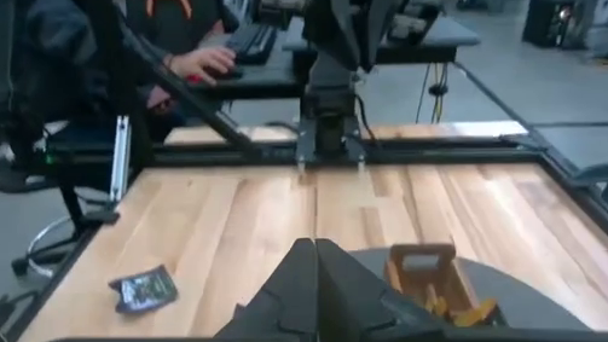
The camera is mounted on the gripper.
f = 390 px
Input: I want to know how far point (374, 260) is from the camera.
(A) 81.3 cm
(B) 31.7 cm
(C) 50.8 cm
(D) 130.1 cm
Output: (C) 50.8 cm
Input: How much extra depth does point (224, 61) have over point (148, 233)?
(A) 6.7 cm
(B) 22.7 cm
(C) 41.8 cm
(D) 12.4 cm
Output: (C) 41.8 cm
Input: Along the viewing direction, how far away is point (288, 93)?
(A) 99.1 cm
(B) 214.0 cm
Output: (A) 99.1 cm
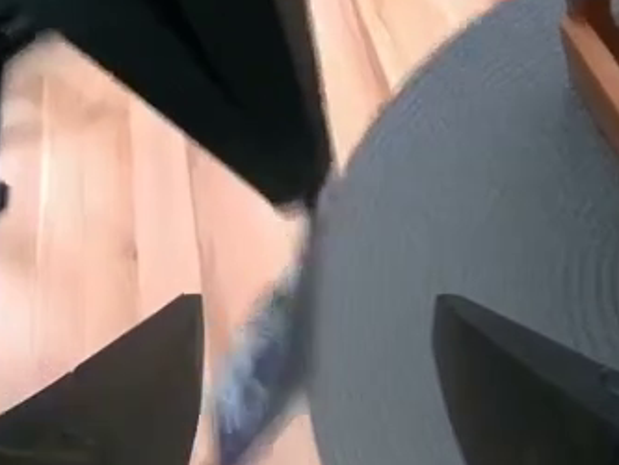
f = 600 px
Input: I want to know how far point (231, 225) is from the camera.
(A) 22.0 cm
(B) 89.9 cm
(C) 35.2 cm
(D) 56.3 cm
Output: (C) 35.2 cm
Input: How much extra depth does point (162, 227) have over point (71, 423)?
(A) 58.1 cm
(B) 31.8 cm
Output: (B) 31.8 cm
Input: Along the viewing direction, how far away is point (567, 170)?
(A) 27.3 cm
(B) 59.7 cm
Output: (A) 27.3 cm
